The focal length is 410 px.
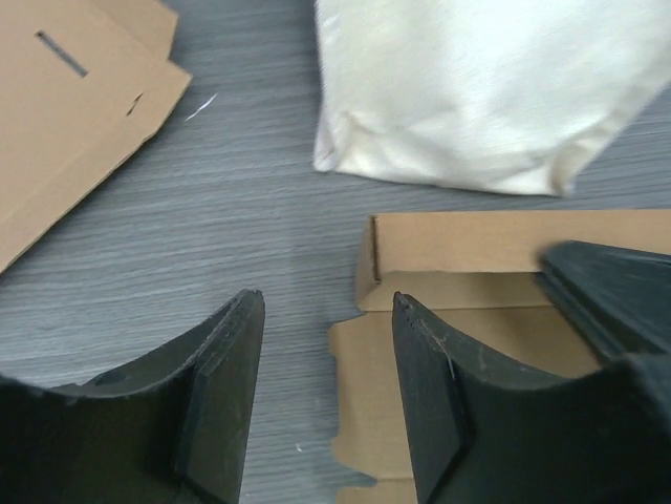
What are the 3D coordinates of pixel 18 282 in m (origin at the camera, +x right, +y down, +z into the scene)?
(-0.174, 0.016, 0.223)

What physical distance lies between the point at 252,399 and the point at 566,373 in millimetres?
168

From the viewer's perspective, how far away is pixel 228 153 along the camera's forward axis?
0.794 ft

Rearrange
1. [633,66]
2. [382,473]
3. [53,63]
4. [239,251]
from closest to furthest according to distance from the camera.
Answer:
[633,66] < [382,473] < [239,251] < [53,63]

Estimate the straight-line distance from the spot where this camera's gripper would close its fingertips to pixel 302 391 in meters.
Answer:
0.082

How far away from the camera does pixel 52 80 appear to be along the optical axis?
0.246 meters

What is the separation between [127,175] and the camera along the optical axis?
9.37 inches

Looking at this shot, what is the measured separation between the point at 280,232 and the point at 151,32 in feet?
0.455

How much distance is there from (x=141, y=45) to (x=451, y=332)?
0.247 meters

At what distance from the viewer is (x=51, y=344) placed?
0.705 ft

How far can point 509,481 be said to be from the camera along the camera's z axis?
0.200 feet

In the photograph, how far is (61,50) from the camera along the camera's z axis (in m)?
0.251

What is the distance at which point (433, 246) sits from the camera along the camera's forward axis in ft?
0.482

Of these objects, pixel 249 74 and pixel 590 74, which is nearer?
pixel 590 74

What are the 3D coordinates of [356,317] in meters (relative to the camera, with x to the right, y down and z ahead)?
(0.011, 0.034, 0.221)

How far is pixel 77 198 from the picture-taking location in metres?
0.216

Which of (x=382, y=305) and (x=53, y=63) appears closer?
(x=382, y=305)

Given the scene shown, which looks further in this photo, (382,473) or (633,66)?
(382,473)

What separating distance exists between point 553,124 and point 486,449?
0.574ft

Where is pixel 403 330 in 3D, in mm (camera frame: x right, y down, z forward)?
(21, 24, 131)

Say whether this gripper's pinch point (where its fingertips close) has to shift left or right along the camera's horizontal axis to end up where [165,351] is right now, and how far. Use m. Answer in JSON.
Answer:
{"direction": "left", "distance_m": 0.035}

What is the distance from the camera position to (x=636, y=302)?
0.397 feet

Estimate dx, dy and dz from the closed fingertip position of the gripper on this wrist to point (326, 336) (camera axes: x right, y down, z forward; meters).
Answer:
(-0.002, 0.025, 0.069)

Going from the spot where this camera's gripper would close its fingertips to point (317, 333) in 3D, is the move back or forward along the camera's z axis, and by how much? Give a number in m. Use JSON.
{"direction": "forward", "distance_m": 0.069}

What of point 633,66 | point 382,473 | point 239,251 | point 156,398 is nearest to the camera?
point 156,398

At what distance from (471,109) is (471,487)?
152mm
